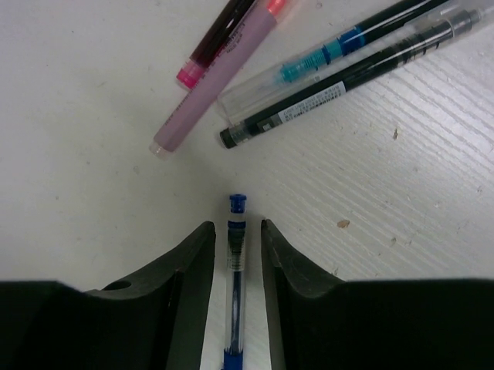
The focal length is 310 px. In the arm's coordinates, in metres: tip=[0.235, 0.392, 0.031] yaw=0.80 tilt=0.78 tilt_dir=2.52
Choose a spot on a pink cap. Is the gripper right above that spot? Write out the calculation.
Pink cap: at (191, 73)
Going straight down, the gripper lands at: (237, 226)
Offset right in the picture ≈ -0.019 m
Offset up in the picture ≈ 0.072 m
Picture right, in the arm's axes = (cos(yaw), sin(yaw)) = (cos(0.80), sin(0.80)) = (0.697, 0.717)
Picture up, in the arm's axes = (-sin(yaw), cos(yaw)) = (-0.717, 0.697)
Move = offset right × picture right + offset up × picture up = -0.019 × (0.697, 0.717) + 0.072 × (-0.717, 0.697) = (-0.065, 0.037) m
Goal = tip + move = (0.235, 0.392) + (-0.065, 0.037) = (0.170, 0.429) m
Distance to move = √((-0.065)² + 0.037²) = 0.075 m
Lined up (within 0.02 m)? 0.075 ≥ 0.02, so no
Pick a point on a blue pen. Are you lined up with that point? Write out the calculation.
Blue pen: at (235, 280)
Going straight down, the gripper lands at: (237, 226)
Offset right in the picture ≈ -0.003 m
Offset up in the picture ≈ -0.028 m
Picture right, in the arm's axes = (cos(yaw), sin(yaw)) = (cos(0.80), sin(0.80)) = (0.697, 0.717)
Picture up, in the arm's axes = (-sin(yaw), cos(yaw)) = (-0.717, 0.697)
Move = offset right × picture right + offset up × picture up = -0.003 × (0.697, 0.717) + (-0.028) × (-0.717, 0.697) = (0.018, -0.022) m
Goal = tip + move = (0.235, 0.392) + (0.018, -0.022) = (0.253, 0.370) m
Distance to move = √(0.018² + (-0.022)²) = 0.028 m
Lined up (within 0.02 m)? 0.028 ≥ 0.02, so no
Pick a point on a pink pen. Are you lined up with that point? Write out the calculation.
Pink pen: at (268, 11)
Going straight down, the gripper lands at: (237, 226)
Offset right in the picture ≈ 0.016 m
Offset up in the picture ≈ 0.095 m
Picture right, in the arm's axes = (cos(yaw), sin(yaw)) = (cos(0.80), sin(0.80)) = (0.697, 0.717)
Picture up, in the arm's axes = (-sin(yaw), cos(yaw)) = (-0.717, 0.697)
Move = offset right × picture right + offset up × picture up = 0.016 × (0.697, 0.717) + 0.095 × (-0.717, 0.697) = (-0.057, 0.078) m
Goal = tip + move = (0.235, 0.392) + (-0.057, 0.078) = (0.178, 0.470) m
Distance to move = √((-0.057)² + 0.078²) = 0.097 m
Lined up (within 0.02 m)? 0.097 ≥ 0.02, so no
